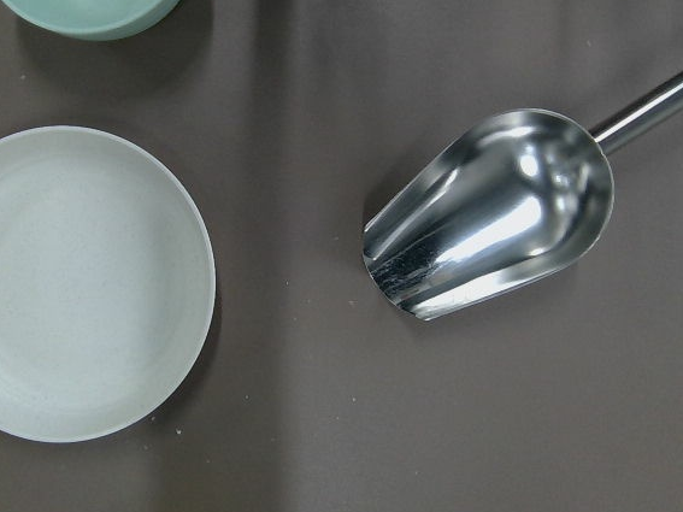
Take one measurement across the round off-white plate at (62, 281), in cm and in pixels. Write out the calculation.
Physical span ≈ 20.1 cm
Edges: (65, 127), (65, 442)
Span in pixels = 442 - 127 = 315 px
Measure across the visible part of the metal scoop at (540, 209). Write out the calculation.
Physical span ≈ 9.5 cm
Edges: (504, 113), (563, 269)
Span in pixels = √((563 - 504)² + (269 - 113)²) = 167 px
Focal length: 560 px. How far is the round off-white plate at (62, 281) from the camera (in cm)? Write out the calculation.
Distance = focal length · physical span / span in pixels = 560 · 20.1 / 315 = 35.7 cm
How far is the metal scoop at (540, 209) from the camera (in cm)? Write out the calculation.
Distance = focal length · physical span / span in pixels = 560 · 9.5 / 167 = 31.9 cm
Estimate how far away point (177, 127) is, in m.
0.37
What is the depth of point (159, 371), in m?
0.36
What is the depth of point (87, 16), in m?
0.36
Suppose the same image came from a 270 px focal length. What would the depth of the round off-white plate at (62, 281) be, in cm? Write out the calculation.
Distance = focal length · physical span / span in pixels = 270 · 20.1 / 315 = 17.2 cm
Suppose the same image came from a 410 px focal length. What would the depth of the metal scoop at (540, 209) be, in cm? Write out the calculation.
Distance = focal length · physical span / span in pixels = 410 · 9.5 / 167 = 23.3 cm
